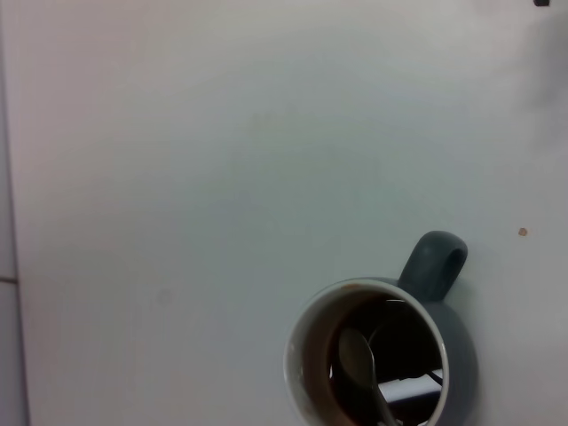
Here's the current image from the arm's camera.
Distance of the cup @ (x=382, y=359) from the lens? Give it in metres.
The depth is 0.318 m.
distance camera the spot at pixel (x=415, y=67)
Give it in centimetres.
It's 36.6 cm away.
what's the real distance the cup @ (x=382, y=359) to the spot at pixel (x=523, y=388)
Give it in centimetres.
My estimate is 7.6 cm.
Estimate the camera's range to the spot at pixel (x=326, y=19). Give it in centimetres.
Its depth is about 40.4 cm.
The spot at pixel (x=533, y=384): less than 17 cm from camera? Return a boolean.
false
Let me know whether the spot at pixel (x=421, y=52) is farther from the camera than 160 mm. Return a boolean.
true
